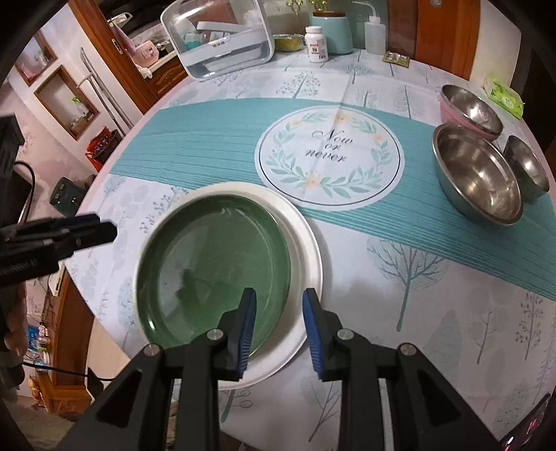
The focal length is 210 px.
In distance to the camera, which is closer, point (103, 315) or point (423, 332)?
point (423, 332)

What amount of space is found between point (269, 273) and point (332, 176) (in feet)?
0.453

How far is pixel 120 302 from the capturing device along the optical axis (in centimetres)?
23.5

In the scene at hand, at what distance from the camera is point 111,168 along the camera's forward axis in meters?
0.387

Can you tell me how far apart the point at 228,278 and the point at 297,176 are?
14.3cm

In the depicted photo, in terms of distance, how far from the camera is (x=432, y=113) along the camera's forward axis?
25.5cm

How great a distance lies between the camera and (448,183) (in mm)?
164

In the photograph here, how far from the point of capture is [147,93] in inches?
36.33

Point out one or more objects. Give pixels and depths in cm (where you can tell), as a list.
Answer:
- squeeze bottle [375, 35]
- larger white plate [309, 250]: 19.1 cm
- green pack [505, 95]
- teal canister [333, 33]
- green plate [212, 263]: 21.3 cm
- clear plastic box [222, 37]

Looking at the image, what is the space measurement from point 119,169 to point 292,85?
1.392 ft

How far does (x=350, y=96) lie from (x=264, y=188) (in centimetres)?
25.6

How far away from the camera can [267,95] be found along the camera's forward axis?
0.343 m

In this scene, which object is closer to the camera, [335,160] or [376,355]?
[376,355]

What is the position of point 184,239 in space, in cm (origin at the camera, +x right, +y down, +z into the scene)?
(-10.9, 0.1, 22.9)

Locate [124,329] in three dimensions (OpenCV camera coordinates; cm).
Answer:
(-21.3, 12.6, 21.7)

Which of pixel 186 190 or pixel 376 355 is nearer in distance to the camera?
pixel 376 355

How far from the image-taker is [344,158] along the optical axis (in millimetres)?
247

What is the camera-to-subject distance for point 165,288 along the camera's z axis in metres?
0.211
